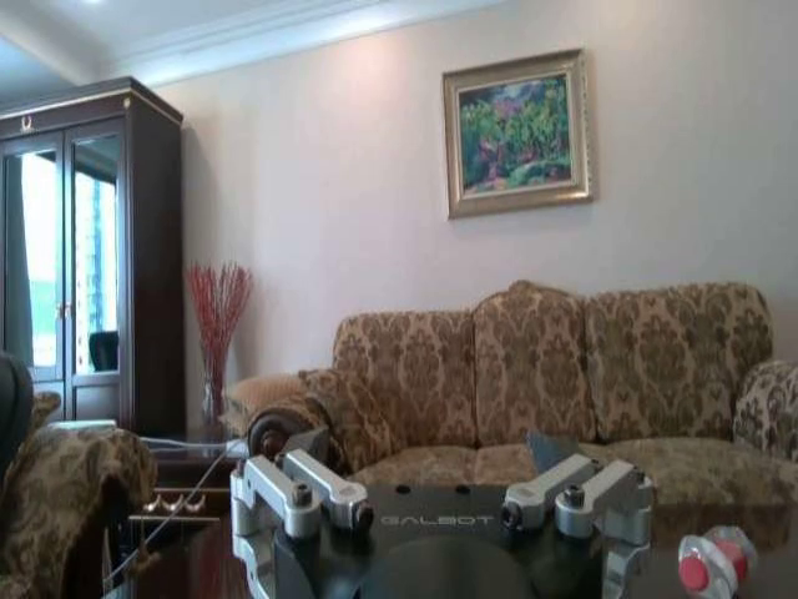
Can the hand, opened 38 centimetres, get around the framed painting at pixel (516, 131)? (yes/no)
No.
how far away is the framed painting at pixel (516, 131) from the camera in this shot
89 inches.
